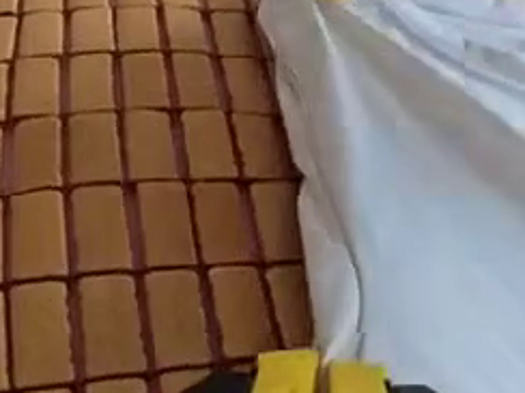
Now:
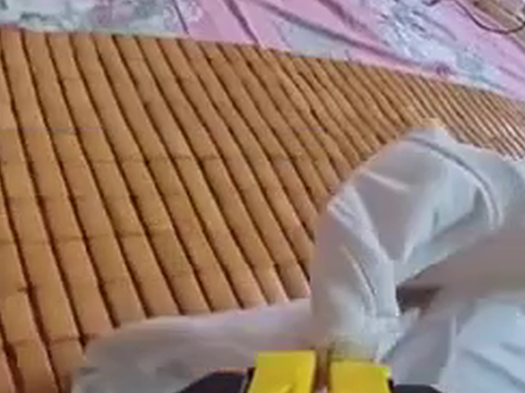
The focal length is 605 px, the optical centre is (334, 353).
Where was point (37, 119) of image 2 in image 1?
out of view
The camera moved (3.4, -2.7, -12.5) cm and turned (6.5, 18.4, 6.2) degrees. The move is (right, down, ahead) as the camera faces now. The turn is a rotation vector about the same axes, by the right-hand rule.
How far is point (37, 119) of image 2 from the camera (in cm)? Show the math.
Match in image 1: out of view, so can't triangulate
Estimated depth: about 42.9 cm
